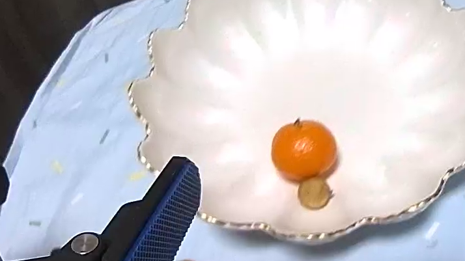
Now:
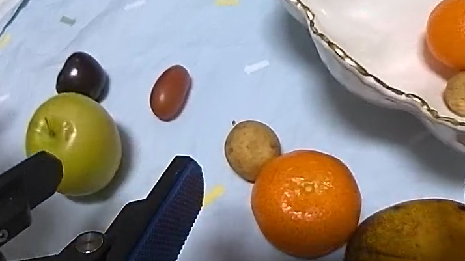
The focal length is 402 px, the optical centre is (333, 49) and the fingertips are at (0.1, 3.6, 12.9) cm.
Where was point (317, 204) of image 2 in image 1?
out of view
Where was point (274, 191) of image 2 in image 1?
out of view
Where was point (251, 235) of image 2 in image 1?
out of view
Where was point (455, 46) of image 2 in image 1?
[293, 165]
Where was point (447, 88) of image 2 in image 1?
[298, 195]
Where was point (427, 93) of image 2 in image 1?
[288, 201]
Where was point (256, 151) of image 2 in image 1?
out of view
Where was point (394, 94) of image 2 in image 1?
[247, 226]
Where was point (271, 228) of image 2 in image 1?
out of view
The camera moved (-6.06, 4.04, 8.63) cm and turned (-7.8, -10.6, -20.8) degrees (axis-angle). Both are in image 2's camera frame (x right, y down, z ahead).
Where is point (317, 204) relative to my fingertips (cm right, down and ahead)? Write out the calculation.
Same point in image 1: out of view, so can't triangulate
Depth ≈ 14.6 cm
Right of the camera ≈ -0.6 cm
Down from the camera ≈ 5.9 cm
Offset = (right, down, depth) - fingertips = (-0.6, 5.9, 14.6) - (0.1, 3.6, 12.9) = (-0.7, 2.3, 1.7) cm
Would closing now pinch that exact spot? no
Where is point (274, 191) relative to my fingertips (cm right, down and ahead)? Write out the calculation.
Same point in image 1: out of view, so can't triangulate
Depth ≈ 15.0 cm
Right of the camera ≈ -2.3 cm
Down from the camera ≈ 5.6 cm
Offset = (right, down, depth) - fingertips = (-2.3, 5.6, 15.0) - (0.1, 3.6, 12.9) = (-2.4, 2.0, 2.1) cm
Would closing now pinch that exact spot? no
